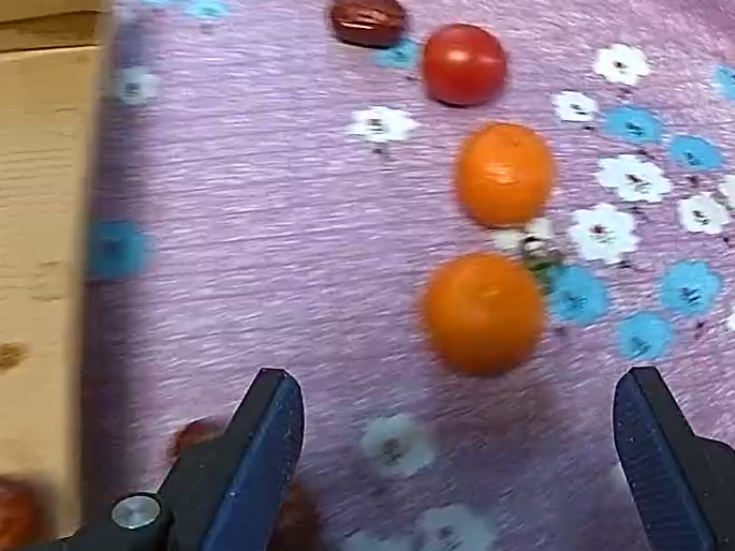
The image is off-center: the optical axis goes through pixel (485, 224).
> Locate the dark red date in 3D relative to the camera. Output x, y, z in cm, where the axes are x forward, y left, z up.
(24.3, 3.3, 7.2)
